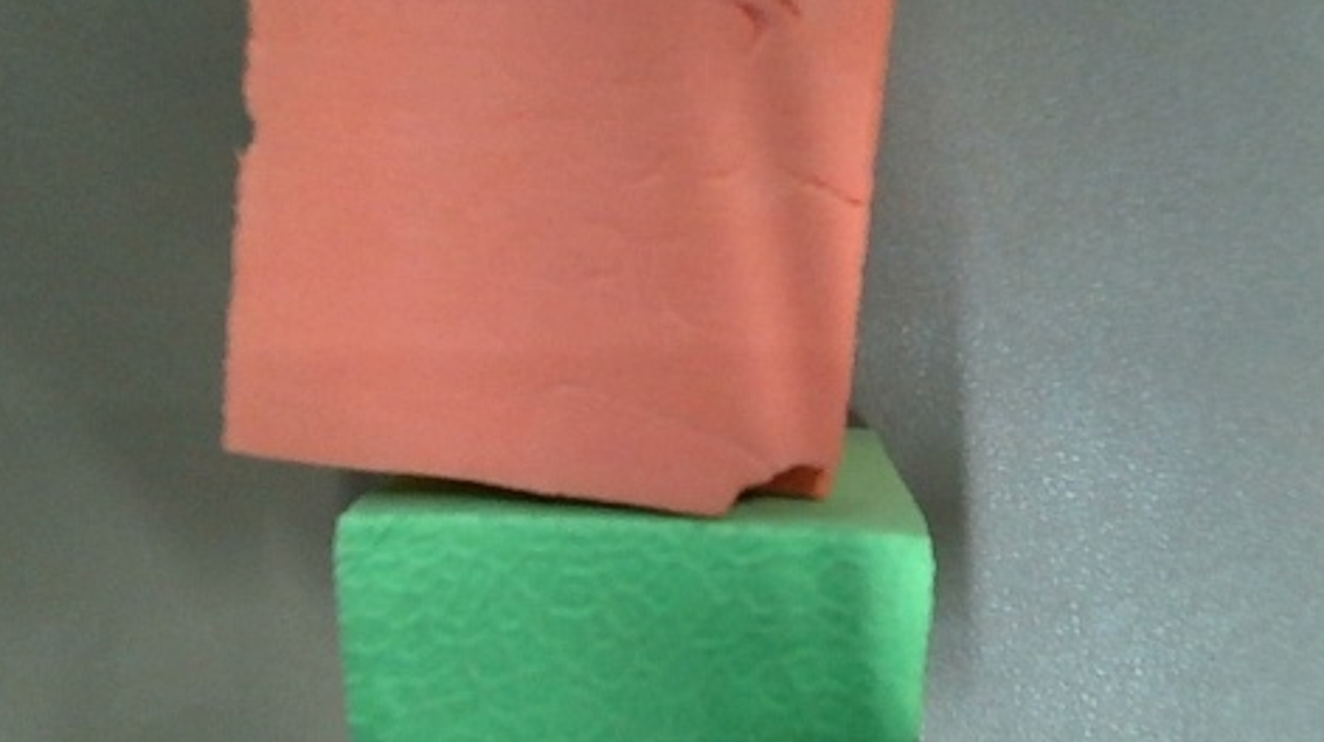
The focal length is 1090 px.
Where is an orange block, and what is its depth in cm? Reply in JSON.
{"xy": [560, 167], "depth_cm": 10.1}
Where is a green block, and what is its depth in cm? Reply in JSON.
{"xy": [633, 723], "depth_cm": 10.5}
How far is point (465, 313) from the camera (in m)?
0.102
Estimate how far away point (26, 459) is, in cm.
17.0
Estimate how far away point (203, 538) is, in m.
0.170
